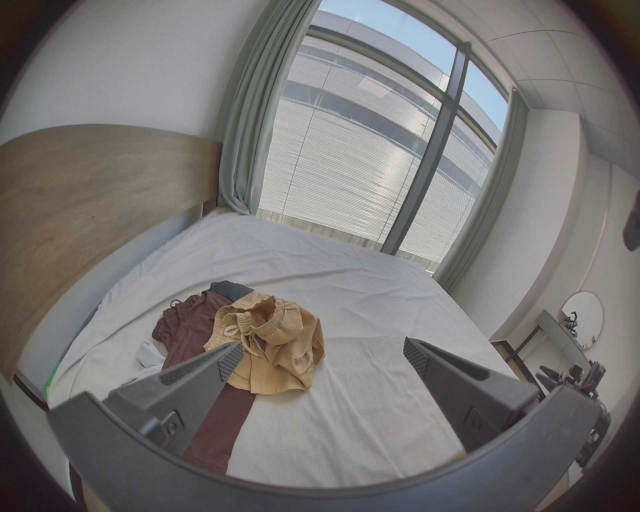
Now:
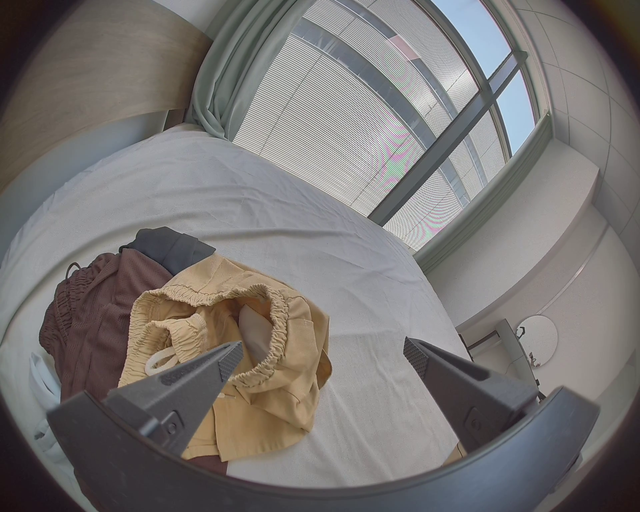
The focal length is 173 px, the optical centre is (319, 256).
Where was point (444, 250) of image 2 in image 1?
[464, 260]
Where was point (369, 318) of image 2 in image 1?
[367, 327]
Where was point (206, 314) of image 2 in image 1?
[251, 312]
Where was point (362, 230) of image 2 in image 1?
[369, 263]
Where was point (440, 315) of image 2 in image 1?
[460, 323]
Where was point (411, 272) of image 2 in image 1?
[424, 289]
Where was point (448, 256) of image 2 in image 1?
[470, 265]
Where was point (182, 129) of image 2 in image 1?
[217, 214]
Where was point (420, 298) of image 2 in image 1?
[431, 310]
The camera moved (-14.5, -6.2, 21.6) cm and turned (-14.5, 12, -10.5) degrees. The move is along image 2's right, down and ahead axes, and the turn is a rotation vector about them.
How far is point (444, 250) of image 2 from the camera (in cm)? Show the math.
Same point in image 1: (464, 260)
Lens distortion: too large to triangulate
Depth by eye ~ 173.0 cm
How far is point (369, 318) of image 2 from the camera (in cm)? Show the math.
Same point in image 1: (367, 327)
Lens distortion: small
Without the rotation = (367, 327) rotated by (14.5, -12, 10.5) degrees = (319, 282)
Shift in x = 319 - 369 = -50 px
Pixels from centre = 319 - 319 = 0 px
Depth = (focal length * move right - pixels from centre * move ahead) / shift = (173 * (-14.5) - 0 * 21.6) / (-50) = (-2508.5 - 0) / (-50) = -2508.5 / (-50) = 50.2 cm
